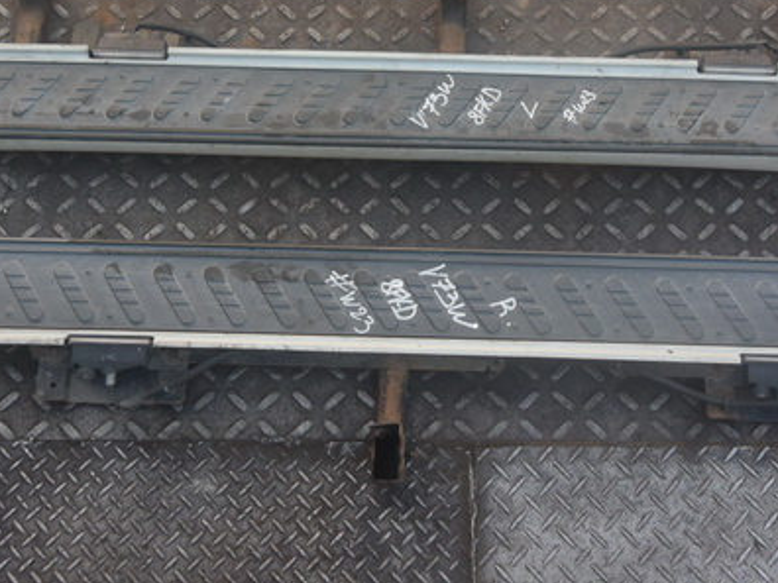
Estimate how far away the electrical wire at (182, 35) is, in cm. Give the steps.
Opposite edges: (137, 23), (219, 45)
Actual size: about 11.8 cm
Size in pixels = sqrt((219 - 137)^2 + (45 - 23)^2) = 85 px
Focal length: about 1270 px
Distance from the camera = focal length * actual size / size in pixels = 1270 * 11.8 / 85 = 176.3 cm
